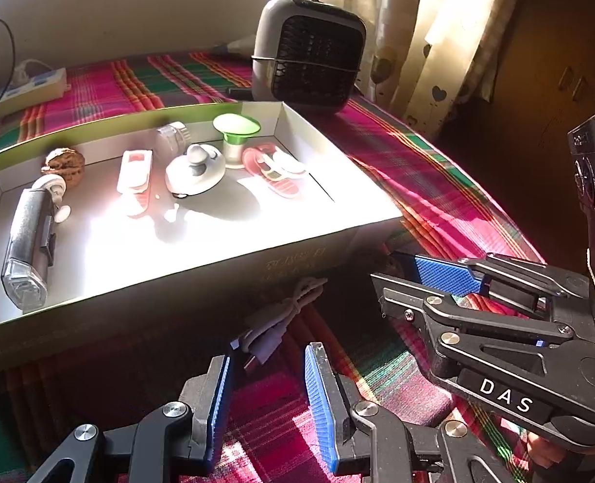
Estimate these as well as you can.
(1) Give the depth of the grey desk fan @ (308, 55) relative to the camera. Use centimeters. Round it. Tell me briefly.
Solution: Maybe 26cm.
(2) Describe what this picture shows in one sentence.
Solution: Black grippers with blue pads reach over a table with a colourful plaid cloth, where an open box holds a handful of small items and a dark appliance stands behind it.
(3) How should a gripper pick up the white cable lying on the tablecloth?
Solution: Grip the bundled part gently and lift it straight up, without pulling on its connector.
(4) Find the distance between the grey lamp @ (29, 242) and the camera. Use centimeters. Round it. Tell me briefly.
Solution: 10cm or so.
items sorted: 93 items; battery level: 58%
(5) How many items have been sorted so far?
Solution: 93 items have been sorted so far.
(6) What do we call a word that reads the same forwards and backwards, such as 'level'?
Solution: It is called a palindrome.
